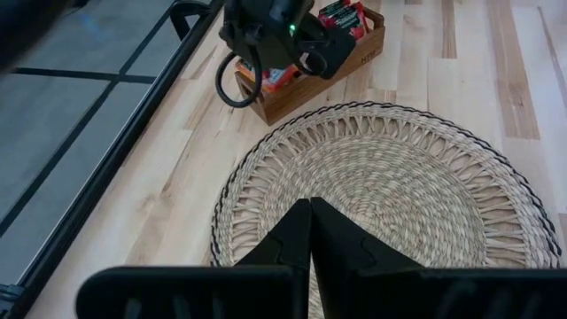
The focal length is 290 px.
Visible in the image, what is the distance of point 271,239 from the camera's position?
0.235 feet

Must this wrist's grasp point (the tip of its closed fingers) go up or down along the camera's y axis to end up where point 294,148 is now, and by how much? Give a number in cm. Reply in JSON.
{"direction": "up", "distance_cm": 3.8}

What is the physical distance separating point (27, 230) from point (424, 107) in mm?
1865

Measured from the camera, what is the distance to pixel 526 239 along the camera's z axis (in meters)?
0.291

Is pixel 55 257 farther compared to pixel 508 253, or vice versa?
pixel 55 257

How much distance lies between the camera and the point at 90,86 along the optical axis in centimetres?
202.4

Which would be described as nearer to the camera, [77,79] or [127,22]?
[77,79]

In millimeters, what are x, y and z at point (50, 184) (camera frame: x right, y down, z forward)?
(-1296, 126, 1573)

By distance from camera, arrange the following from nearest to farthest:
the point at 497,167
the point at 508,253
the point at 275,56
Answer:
the point at 275,56
the point at 508,253
the point at 497,167

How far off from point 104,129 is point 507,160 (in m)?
1.975

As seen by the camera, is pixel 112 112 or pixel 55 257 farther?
pixel 112 112

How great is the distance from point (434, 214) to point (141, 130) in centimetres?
45.7

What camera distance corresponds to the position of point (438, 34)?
0.499 meters

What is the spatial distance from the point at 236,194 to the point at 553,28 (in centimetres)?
56.6

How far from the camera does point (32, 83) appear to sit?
2.159 metres

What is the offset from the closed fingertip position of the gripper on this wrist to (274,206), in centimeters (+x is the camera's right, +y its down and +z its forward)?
(-2.4, 3.8, 25.4)

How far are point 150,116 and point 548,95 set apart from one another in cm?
60.9

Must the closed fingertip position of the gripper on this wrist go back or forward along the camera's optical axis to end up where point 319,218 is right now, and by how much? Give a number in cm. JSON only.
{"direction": "back", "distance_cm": 2.2}

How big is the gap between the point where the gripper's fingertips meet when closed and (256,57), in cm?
20.2

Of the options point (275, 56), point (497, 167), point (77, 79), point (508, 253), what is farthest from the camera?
point (77, 79)

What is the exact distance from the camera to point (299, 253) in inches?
2.53

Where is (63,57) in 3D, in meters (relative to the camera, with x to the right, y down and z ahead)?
(-1.797, -0.849, 2.301)

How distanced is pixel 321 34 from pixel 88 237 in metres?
0.406

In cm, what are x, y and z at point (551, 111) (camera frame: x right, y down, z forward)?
(35.3, -6.7, 37.8)

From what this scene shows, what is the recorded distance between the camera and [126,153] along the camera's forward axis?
46.0 centimetres

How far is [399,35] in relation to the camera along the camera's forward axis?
513mm

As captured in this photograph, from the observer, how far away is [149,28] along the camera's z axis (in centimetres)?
233.2
